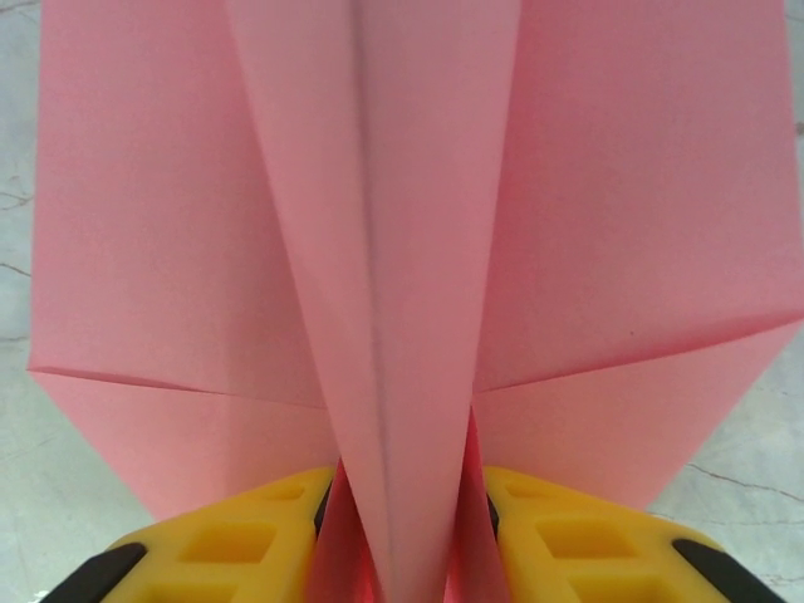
The gripper should point straight at the salmon-pink paper plane near (377, 251). How far must it move in each in-plane direction?
The move is 4 millimeters left and 50 millimeters up.
How far from the camera would you say the salmon-pink paper plane near (377, 251) is?
Around 65 millimeters.
